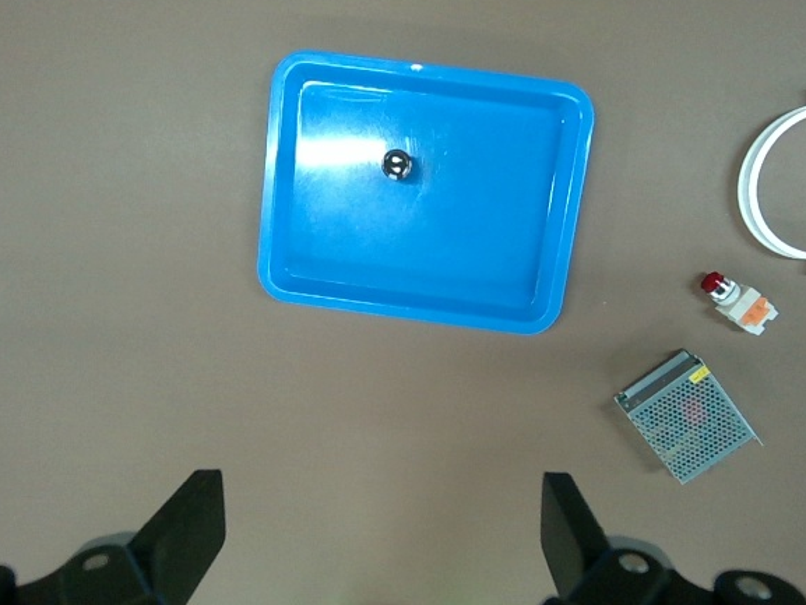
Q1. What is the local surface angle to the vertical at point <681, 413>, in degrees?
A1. 87 degrees

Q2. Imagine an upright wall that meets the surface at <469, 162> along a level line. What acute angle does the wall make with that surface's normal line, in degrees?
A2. 0 degrees

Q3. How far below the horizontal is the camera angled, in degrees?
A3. 79 degrees

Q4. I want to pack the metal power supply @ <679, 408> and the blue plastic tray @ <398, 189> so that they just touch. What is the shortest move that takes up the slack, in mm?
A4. 121mm

